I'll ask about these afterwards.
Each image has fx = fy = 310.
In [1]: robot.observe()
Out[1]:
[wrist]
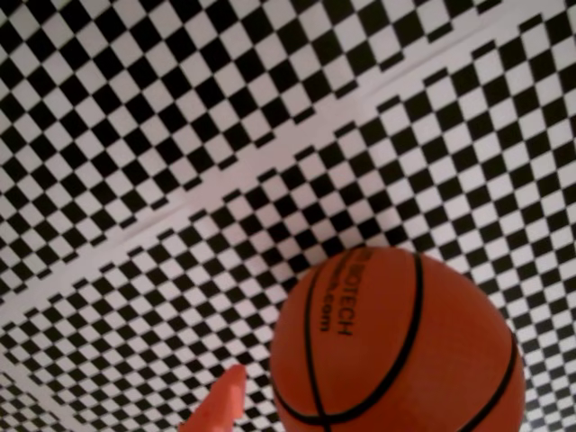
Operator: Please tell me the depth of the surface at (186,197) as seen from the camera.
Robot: 9.7 centimetres
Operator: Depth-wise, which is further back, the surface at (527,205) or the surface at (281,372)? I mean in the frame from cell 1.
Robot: the surface at (527,205)
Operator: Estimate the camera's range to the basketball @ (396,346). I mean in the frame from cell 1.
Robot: 5.6 centimetres
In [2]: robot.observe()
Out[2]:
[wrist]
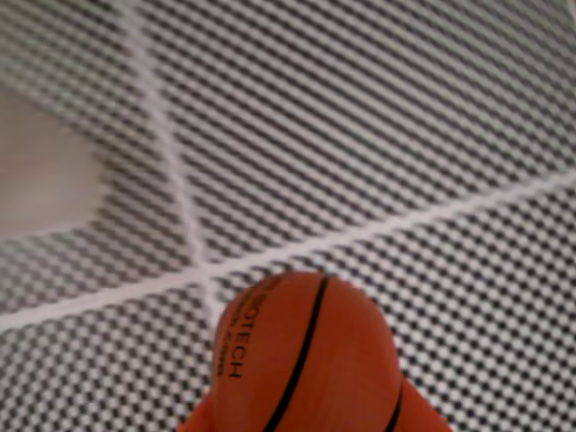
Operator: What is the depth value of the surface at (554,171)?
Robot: 19.5 centimetres
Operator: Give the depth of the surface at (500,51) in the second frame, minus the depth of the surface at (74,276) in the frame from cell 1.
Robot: 8.5 centimetres
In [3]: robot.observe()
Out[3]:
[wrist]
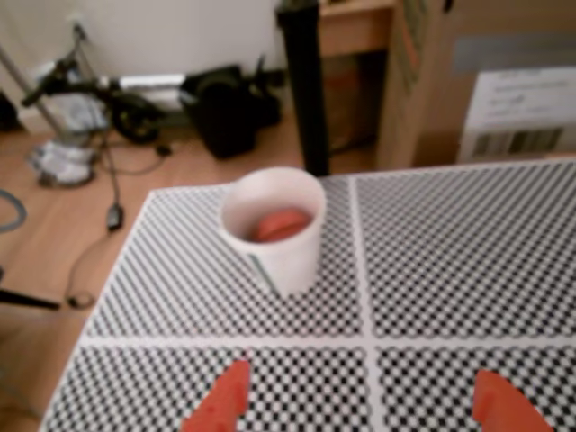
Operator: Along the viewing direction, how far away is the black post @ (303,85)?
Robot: 31.7 centimetres
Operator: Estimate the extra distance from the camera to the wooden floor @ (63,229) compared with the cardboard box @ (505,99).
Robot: 68.0 centimetres
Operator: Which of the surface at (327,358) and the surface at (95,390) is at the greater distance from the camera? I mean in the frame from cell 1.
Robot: the surface at (95,390)
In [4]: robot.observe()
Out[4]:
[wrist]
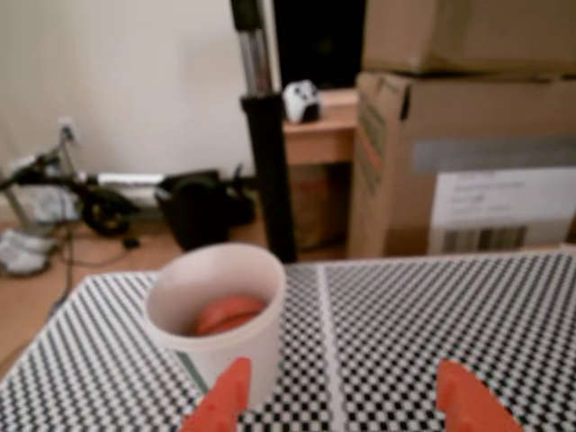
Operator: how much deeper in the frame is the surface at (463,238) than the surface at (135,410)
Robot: 23.8 centimetres
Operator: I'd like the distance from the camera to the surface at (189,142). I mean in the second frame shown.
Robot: 19.3 centimetres
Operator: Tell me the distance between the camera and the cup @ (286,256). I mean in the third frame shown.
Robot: 22.9 centimetres
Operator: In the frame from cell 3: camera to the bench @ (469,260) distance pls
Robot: 28.6 centimetres
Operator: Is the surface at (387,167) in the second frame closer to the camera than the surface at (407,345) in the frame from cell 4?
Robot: yes
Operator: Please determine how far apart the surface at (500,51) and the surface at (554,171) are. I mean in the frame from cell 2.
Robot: 8.2 centimetres
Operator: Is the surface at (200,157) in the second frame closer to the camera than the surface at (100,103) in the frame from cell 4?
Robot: yes
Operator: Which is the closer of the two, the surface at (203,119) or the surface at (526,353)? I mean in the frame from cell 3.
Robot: the surface at (526,353)
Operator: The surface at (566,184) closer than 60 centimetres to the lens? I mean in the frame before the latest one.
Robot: yes
